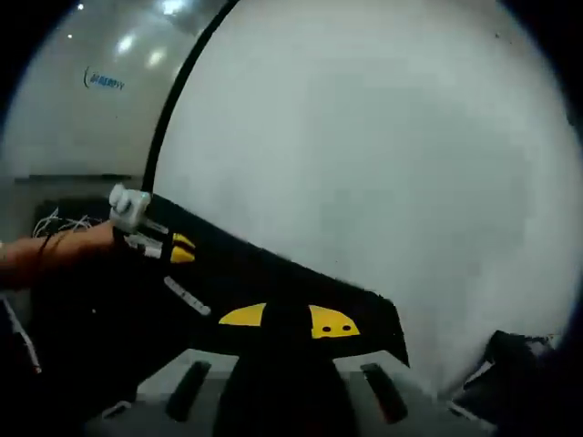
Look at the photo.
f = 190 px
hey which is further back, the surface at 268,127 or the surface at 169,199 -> The more distant is the surface at 169,199.
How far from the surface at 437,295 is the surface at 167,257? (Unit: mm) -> I'd say 794 millimeters.
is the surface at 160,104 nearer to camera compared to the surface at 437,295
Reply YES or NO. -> NO
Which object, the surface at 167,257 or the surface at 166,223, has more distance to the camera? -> The surface at 166,223, I'd say.
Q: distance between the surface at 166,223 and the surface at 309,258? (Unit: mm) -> 522 millimeters or so.
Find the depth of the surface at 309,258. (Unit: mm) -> Depth: 633 millimeters.
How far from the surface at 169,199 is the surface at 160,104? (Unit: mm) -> About 536 millimeters apart.
